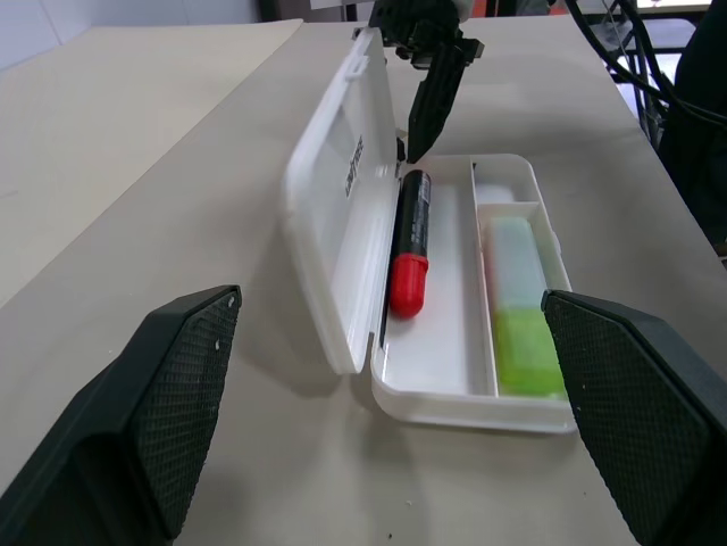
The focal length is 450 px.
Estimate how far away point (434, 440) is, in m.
0.165
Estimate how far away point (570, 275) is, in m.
0.225
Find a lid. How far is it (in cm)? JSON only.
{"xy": [339, 182], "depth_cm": 16.8}
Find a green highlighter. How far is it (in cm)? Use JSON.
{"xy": [526, 358], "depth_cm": 17.6}
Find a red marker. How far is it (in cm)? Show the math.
Position in the image: (410, 266)
Opposite edges: (393, 243), (426, 245)
Span in the image = √((426 − 393)² + (245 − 243)²) = 33 px
Physical span ≈ 1.7 cm
Distance from the camera = focal length × physical span ÷ span in the image = 450 × 1.7 ÷ 33 = 23.2 cm
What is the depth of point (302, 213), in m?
0.124
